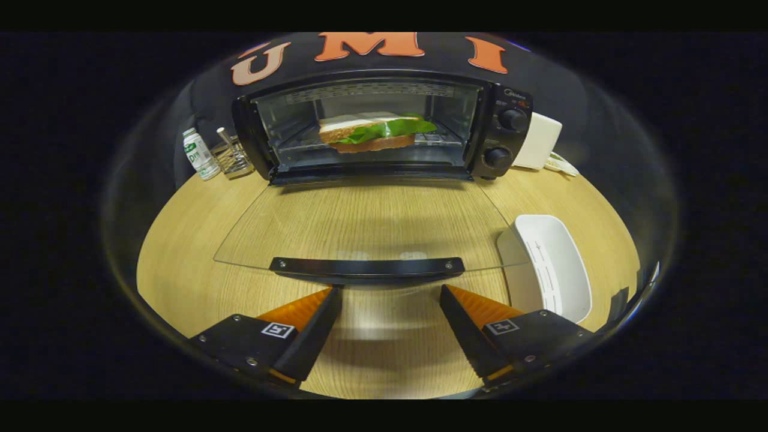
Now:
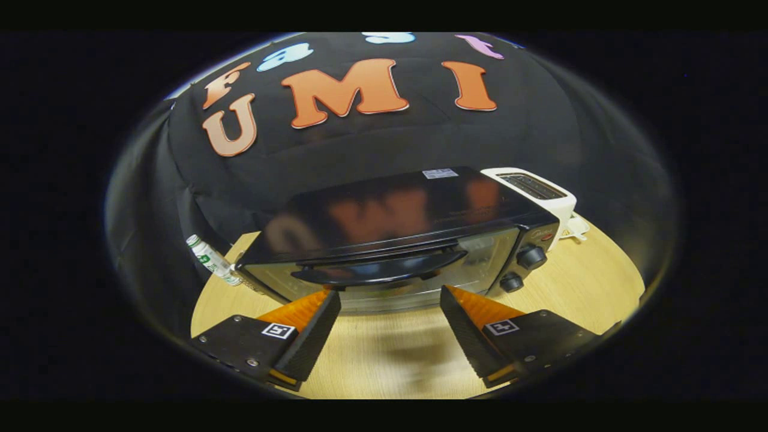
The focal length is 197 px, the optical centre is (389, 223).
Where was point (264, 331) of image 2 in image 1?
on the gripper
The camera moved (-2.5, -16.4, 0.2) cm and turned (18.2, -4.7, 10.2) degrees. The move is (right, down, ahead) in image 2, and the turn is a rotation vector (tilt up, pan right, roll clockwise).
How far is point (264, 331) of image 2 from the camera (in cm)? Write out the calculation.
Same point in image 1: it moves with the camera, so can't triangulate
Estimated depth ≈ 6.6 cm
